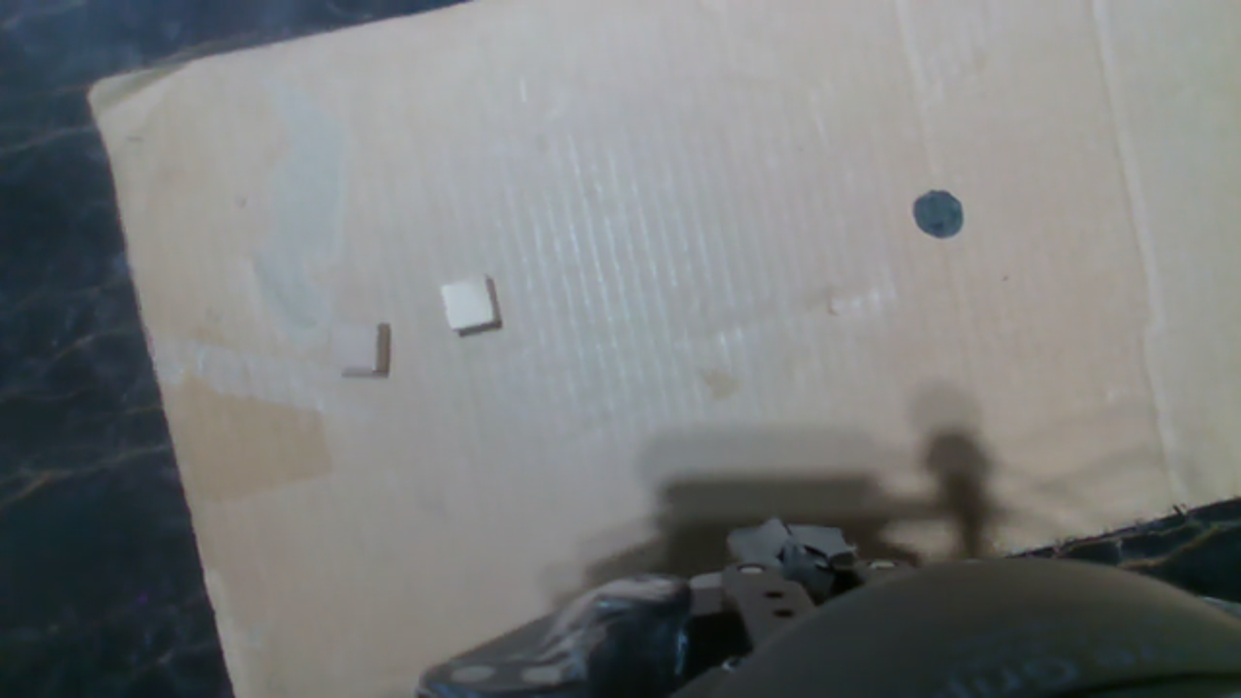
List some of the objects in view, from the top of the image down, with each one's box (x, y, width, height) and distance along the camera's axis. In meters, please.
1. cardboard sheet: [91, 0, 1150, 698]; 0.352 m
2. white square tile: [442, 275, 58, 58]; 0.353 m

